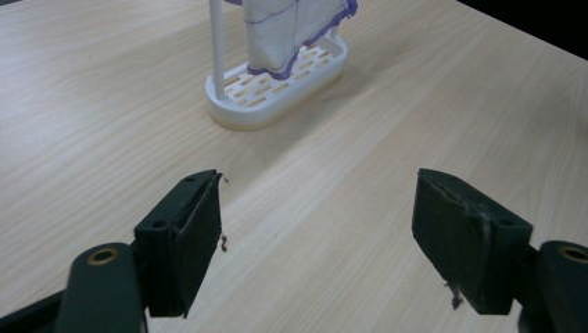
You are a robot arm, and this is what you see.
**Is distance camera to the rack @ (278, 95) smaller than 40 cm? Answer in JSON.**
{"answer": true}

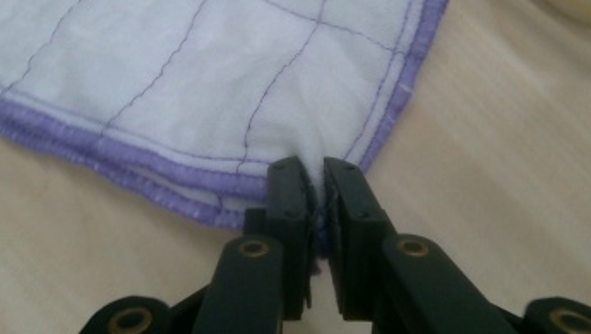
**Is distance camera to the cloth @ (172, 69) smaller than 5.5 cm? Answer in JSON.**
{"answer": false}

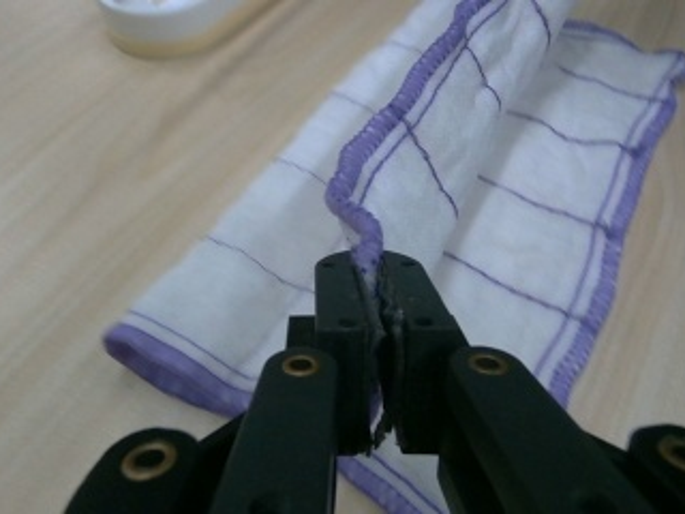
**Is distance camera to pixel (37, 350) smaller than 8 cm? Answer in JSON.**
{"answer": false}

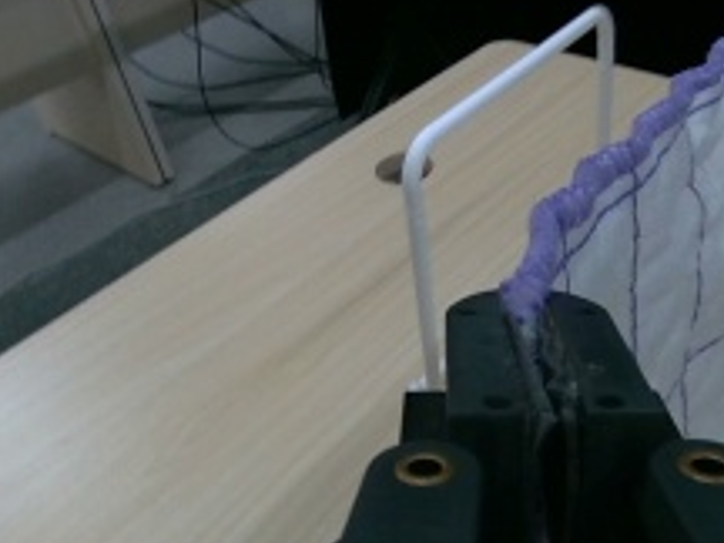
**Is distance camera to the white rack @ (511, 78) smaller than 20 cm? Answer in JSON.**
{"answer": false}

